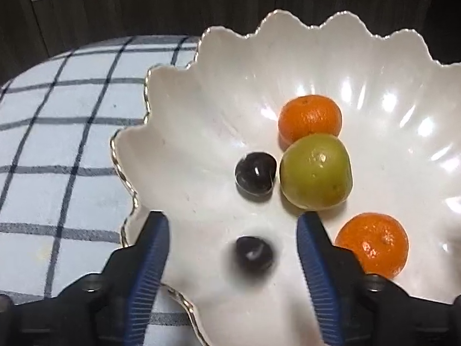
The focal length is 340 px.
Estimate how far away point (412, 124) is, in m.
0.255
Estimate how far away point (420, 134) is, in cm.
24.9
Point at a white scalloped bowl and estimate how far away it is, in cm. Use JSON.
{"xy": [423, 138], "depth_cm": 24.7}
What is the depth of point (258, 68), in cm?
27.0
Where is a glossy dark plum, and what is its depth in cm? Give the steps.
Position in the image: (256, 170)
Opposite edges: (250, 195), (259, 152)
Apparent size = √((259 − 250)² + (195 − 152)²) = 44 px
Actual size ≈ 2.9 cm
Depth = focal length × actual size / apparent size = 340 × 2.9 / 44 = 22.4 cm
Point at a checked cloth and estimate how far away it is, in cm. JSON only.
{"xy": [25, 205], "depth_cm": 21.5}
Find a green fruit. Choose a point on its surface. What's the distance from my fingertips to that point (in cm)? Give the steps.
Where the fingertips would meet: at (231, 221), depth ≈ 13.1 cm
Green fruit: at (313, 168), depth ≈ 18.9 cm
Forward = object depth − fingertip depth = 18.9 − 13.1 = 5.8 cm
Right of the fingertips ≈ 4.7 cm
Down from the fingertips ≈ -1.5 cm
Distance = √(forward² + right² + down²) = √(5.8² + 4.7² + (-1.5)²) = 7.6 cm
